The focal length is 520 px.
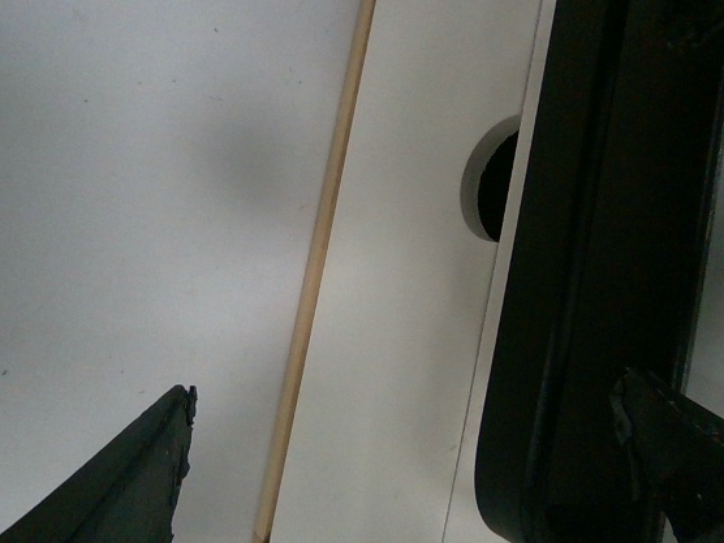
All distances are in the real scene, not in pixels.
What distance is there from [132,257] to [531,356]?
0.187 metres

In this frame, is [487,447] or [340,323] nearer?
[487,447]

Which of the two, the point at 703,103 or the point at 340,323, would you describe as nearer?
the point at 703,103

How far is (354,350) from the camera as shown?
8.90 inches

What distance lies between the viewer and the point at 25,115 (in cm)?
20.2

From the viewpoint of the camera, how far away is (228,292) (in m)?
0.255

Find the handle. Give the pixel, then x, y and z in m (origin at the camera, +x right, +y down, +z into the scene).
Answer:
[576,279], at (0.040, 0.001, 0.099)

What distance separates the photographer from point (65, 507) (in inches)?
2.66

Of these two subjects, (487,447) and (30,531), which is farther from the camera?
(487,447)

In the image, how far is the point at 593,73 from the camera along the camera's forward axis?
4.02 inches

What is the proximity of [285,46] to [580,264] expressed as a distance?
220 mm

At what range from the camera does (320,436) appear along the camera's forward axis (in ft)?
0.768

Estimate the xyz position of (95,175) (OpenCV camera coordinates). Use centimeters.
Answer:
(-11.5, -4.2, 21.8)

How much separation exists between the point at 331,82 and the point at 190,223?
4.41 inches

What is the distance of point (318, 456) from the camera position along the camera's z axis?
232 millimetres

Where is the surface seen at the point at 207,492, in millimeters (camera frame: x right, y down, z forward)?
(-76, 109, 252)

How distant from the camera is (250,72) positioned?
0.258 metres

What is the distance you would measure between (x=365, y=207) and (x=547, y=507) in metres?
0.166
